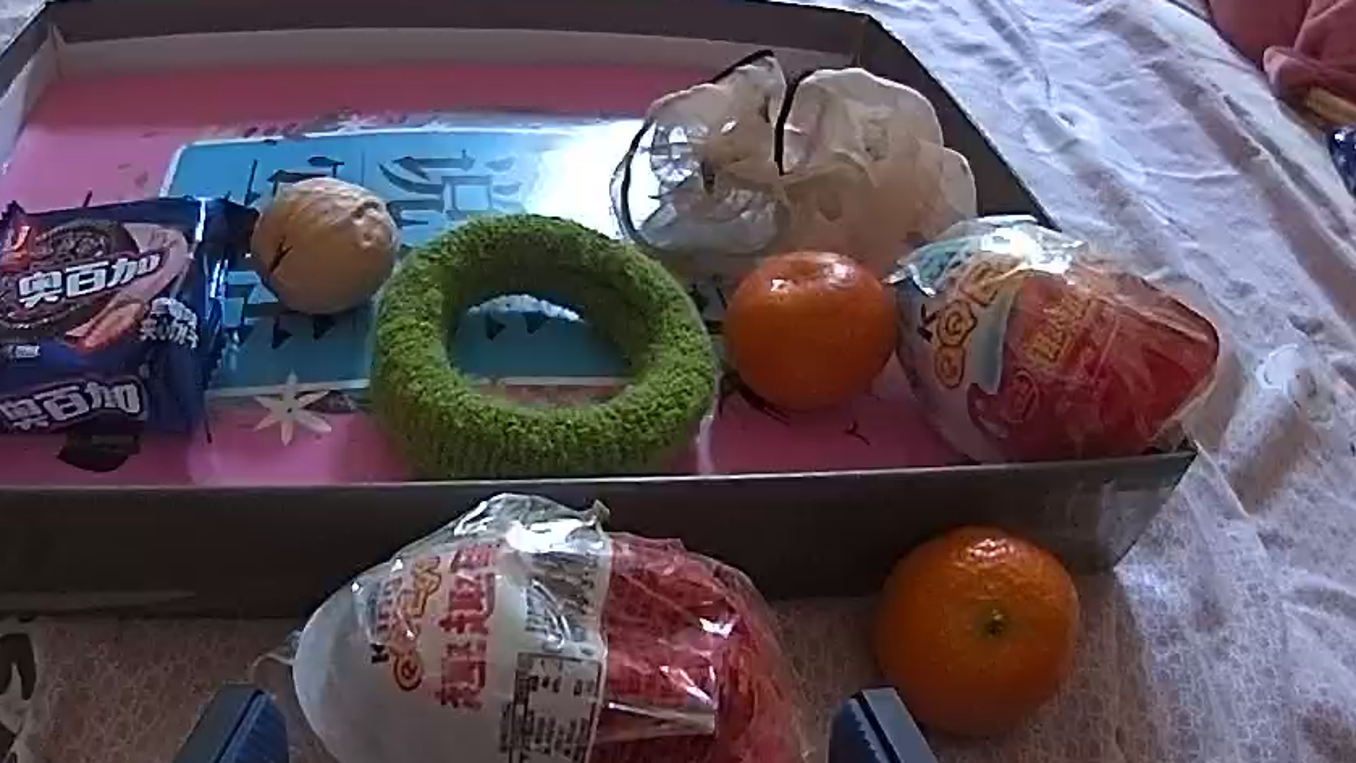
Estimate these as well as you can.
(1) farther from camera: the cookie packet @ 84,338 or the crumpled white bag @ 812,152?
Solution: the crumpled white bag
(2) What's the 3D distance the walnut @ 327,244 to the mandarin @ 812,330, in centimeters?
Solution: 10.8 centimeters
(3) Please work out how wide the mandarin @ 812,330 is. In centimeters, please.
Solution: 3.9 centimeters
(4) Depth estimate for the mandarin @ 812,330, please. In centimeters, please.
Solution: 20.9 centimeters
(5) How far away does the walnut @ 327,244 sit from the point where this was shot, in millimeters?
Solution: 215 millimeters
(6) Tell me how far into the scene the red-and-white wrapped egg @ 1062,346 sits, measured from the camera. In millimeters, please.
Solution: 181 millimeters
